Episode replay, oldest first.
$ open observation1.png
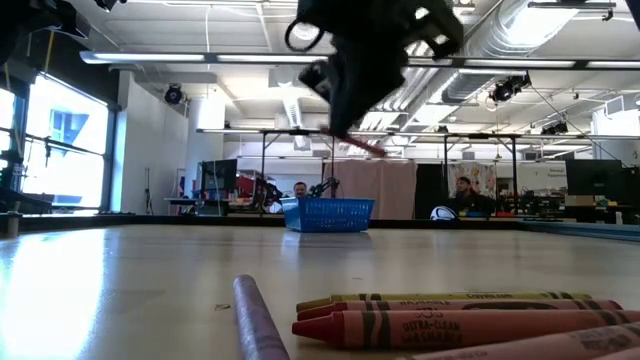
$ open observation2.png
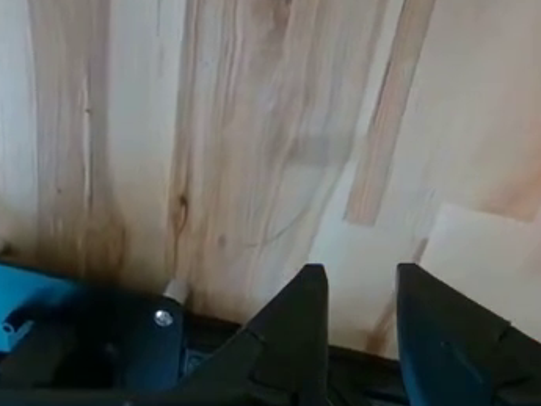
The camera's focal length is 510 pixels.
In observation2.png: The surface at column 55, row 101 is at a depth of 24.9 cm.
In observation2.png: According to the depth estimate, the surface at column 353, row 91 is 21.9 cm from the camera.
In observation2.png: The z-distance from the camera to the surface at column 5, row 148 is 26.7 cm.
